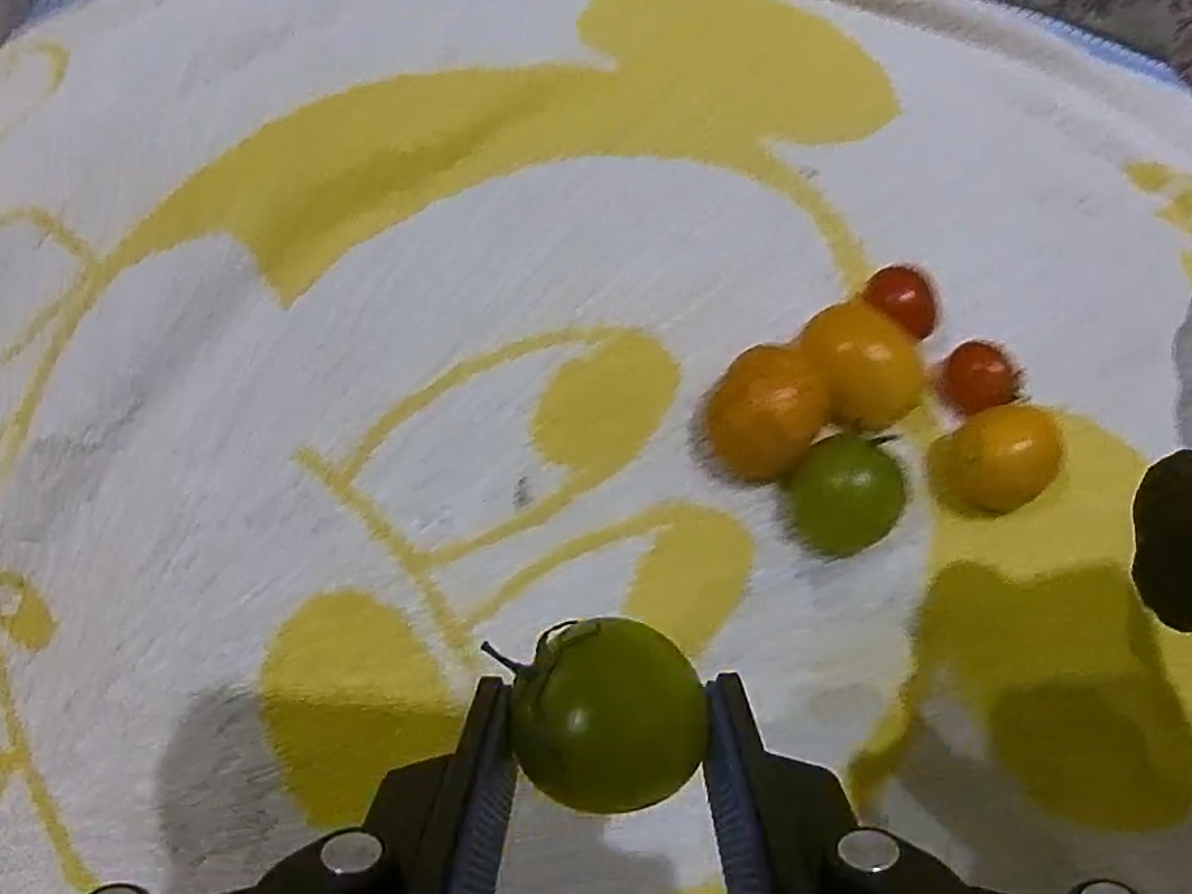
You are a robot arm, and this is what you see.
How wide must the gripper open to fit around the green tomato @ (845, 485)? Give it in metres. I'd estimate 0.036m.
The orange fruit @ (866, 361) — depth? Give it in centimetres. Maybe 23.7cm.
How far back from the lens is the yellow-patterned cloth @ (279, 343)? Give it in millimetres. Its depth is about 241mm.
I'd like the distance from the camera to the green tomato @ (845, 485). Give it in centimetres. Somewhere near 21.9cm.
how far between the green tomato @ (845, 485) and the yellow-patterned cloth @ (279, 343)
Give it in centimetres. About 18.0cm apart.
